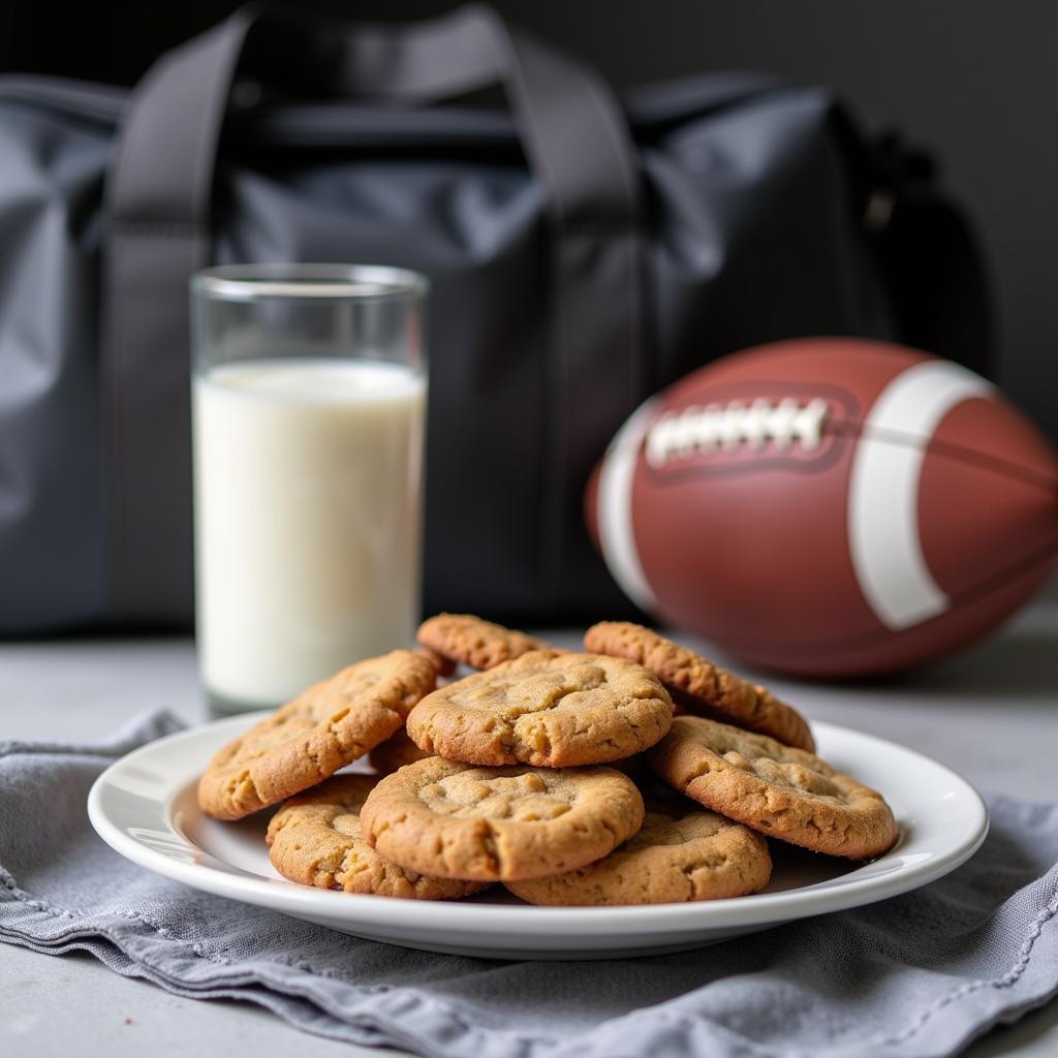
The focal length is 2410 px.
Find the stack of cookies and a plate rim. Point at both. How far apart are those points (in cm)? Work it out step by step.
Stack of cookies: pixel (542, 773), depth ≈ 63.8 cm
Plate rim: pixel (525, 913), depth ≈ 59.0 cm
Gap in the image plane ≈ 3.0 cm
Depth gap = 63.8 - 59.0 = 4.8 cm
Distance = sqrt(gap in the image plane^2 + depth gap^2) = sqrt(3.0^2 + 4.8^2) = 5.7 cm
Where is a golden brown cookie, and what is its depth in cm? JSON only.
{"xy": [499, 818], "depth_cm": 61.1}
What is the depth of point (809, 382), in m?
0.949
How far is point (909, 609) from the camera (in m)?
0.921
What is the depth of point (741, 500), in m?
0.940
